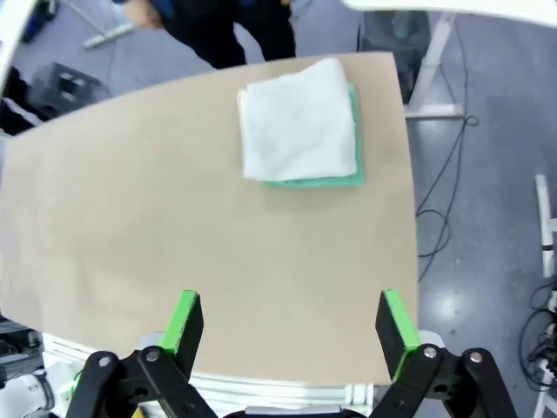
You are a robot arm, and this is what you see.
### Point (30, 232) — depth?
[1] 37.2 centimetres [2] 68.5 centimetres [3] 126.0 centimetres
[2]

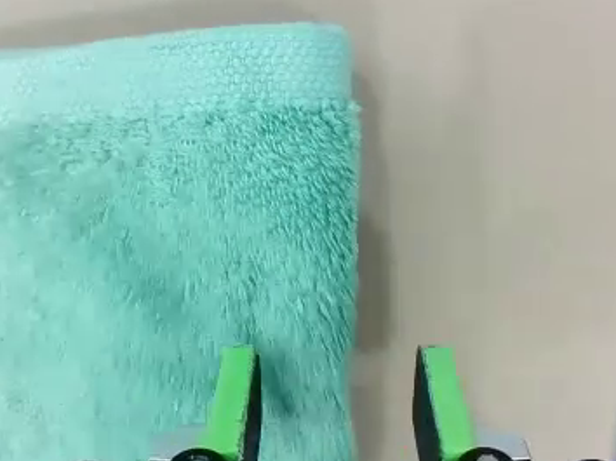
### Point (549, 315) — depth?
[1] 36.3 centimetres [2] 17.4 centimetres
[2]

